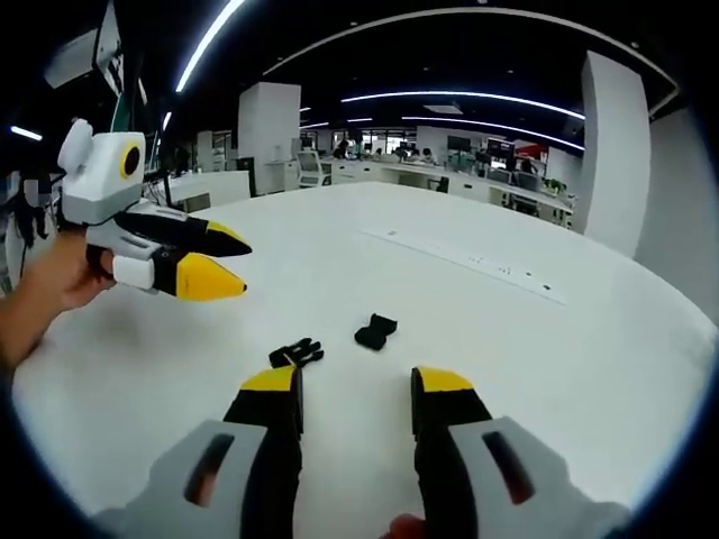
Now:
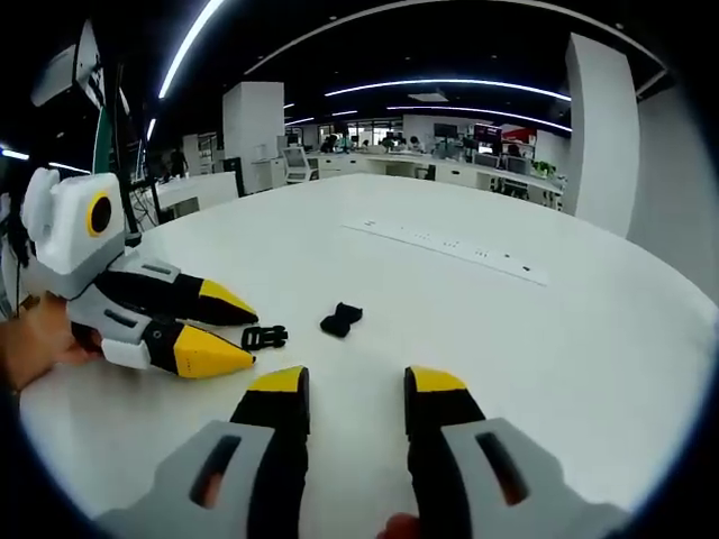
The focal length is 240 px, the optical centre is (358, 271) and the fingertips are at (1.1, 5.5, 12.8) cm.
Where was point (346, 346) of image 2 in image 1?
[381, 359]
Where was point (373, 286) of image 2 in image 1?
[396, 296]
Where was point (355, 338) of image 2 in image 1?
[390, 350]
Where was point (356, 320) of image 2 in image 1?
[391, 332]
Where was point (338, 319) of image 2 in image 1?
[373, 331]
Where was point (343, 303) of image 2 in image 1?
[377, 315]
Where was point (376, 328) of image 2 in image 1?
[408, 340]
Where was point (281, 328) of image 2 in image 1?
[308, 341]
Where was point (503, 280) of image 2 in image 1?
[525, 297]
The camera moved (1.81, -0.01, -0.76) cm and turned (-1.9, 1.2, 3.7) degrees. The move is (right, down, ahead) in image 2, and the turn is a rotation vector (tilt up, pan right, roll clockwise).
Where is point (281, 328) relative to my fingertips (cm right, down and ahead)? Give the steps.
Match in image 1: (308, 341)
Lens distortion: too large to triangulate
Depth ≈ 16.7 cm
Right of the camera ≈ -5.7 cm
Down from the camera ≈ 4.2 cm
Offset = (right, down, depth) - fingertips = (-5.7, 4.2, 16.7) - (1.1, 5.5, 12.8) = (-6.8, -1.3, 3.9) cm
Would the fingertips close on that exact spot? no
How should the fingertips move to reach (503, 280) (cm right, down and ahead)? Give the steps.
Match in image 1: (525, 297)
Lens distortion: too large to triangulate
Depth ≈ 22.3 cm
Right of the camera ≈ 15.6 cm
Down from the camera ≈ 0.9 cm
Offset = (right, down, depth) - fingertips = (15.6, 0.9, 22.3) - (1.1, 5.5, 12.8) = (14.5, -4.6, 9.5) cm
Would the fingertips close on that exact spot? no
